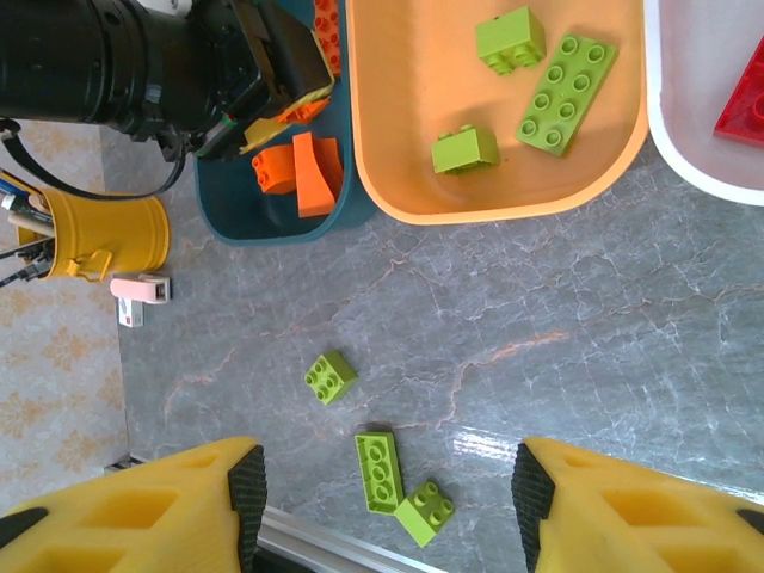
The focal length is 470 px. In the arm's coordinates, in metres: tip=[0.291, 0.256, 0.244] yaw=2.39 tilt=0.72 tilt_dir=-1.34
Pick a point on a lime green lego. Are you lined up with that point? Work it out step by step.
Lime green lego: at (510, 41)
Spot straight below the gripper: (611, 316)
Error right in the picture ≈ -0.050 m
Error up in the picture ≈ 0.156 m
Picture right, in the arm's axes = (cos(yaw), sin(yaw)) = (cos(2.39), sin(2.39)) = (-0.731, 0.683)
Picture up, in the arm's axes = (-sin(yaw), cos(yaw)) = (-0.683, -0.731)
Move = error right × picture right + error up × picture up = -0.050 × (-0.731, 0.683) + 0.156 × (-0.683, -0.731) = (-0.070, -0.148) m
New position = tip + move = (0.291, 0.256) + (-0.070, -0.148) = (0.221, 0.108) m
Length of the move = √((-0.070)² + (-0.148)²) = 0.164 m
Lined up (within 0.02 m)? 0.164 ≥ 0.02, so no
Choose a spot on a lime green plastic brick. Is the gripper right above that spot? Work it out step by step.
Lime green plastic brick: at (577, 72)
Spot straight below the gripper: (611, 316)
Error right in the picture ≈ -0.019 m
Error up in the picture ≈ 0.139 m
Picture right, in the arm's axes = (cos(yaw), sin(yaw)) = (cos(2.39), sin(2.39)) = (-0.731, 0.683)
Picture up, in the arm's axes = (-sin(yaw), cos(yaw)) = (-0.683, -0.731)
Move = error right × picture right + error up × picture up = -0.019 × (-0.731, 0.683) + 0.139 × (-0.683, -0.731) = (-0.081, -0.115) m
New position = tip + move = (0.291, 0.256) + (-0.081, -0.115) = (0.210, 0.141) m
Length of the move = √((-0.081)² + (-0.115)²) = 0.141 m
Lined up (within 0.02 m)? 0.141 ≥ 0.02, so no
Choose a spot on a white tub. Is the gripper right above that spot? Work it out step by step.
White tub: at (701, 42)
Spot straight below the gripper: (611, 316)
Error right in the picture ≈ 0.039 m
Error up in the picture ≈ 0.144 m
Picture right, in the arm's axes = (cos(yaw), sin(yaw)) = (cos(2.39), sin(2.39)) = (-0.731, 0.683)
Picture up, in the arm's axes = (-sin(yaw), cos(yaw)) = (-0.683, -0.731)
Move = error right × picture right + error up × picture up = 0.039 × (-0.731, 0.683) + 0.144 × (-0.683, -0.731) = (-0.127, -0.079) m
New position = tip + move = (0.291, 0.256) + (-0.127, -0.079) = (0.164, 0.177) m
Length of the move = √((-0.127)² + (-0.079)²) = 0.150 m
Lined up (within 0.02 m)? 0.150 ≥ 0.02, so no
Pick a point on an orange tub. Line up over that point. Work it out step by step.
Orange tub: at (420, 82)
Spot straight below the gripper: (611, 316)
Error right in the picture ≈ -0.127 m
Error up in the picture ≈ 0.156 m
Picture right, in the arm's axes = (cos(yaw), sin(yaw)) = (cos(2.39), sin(2.39)) = (-0.731, 0.683)
Picture up, in the arm's axes = (-sin(yaw), cos(yaw)) = (-0.683, -0.731)
Move = error right × picture right + error up × picture up = -0.127 × (-0.731, 0.683) + 0.156 × (-0.683, -0.731) = (-0.014, -0.201) m
New position = tip + move = (0.291, 0.256) + (-0.014, -0.201) = (0.277, 0.055) m
Length of the move = √((-0.014)² + (-0.201)²) = 0.201 m
Lined up already (within 0.02 m)? 0.201 ≥ 0.02, so no
